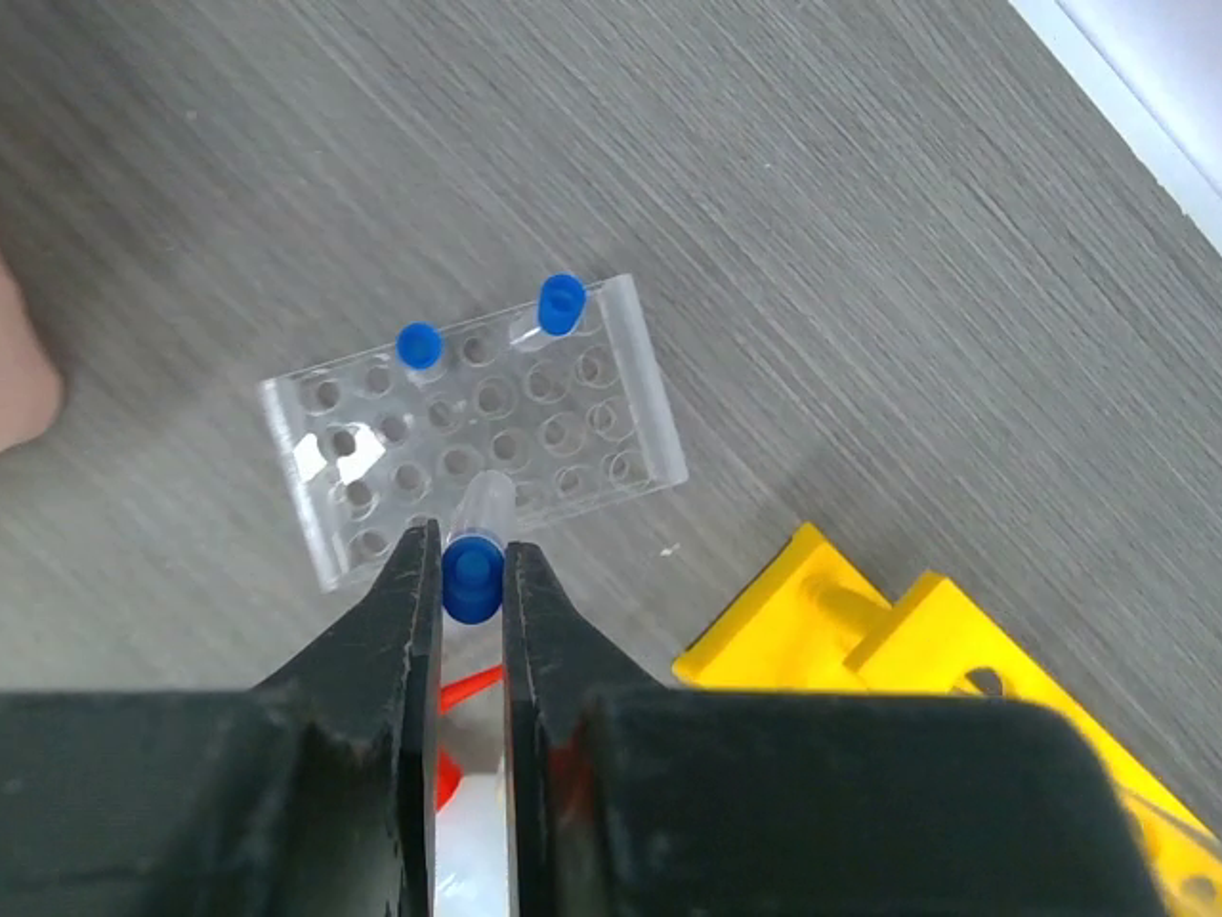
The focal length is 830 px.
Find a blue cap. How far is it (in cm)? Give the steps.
Location: (472, 558)
Endpoints: (473, 535), (473, 623)
Size in the image = 623 - 535 = 88 px
True size: about 1.4 cm
Distance = focal length * true size / size in the image = 830 * 1.4 / 88 = 13.2 cm
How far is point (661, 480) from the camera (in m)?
0.29
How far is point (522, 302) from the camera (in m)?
0.31
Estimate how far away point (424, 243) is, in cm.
31.3
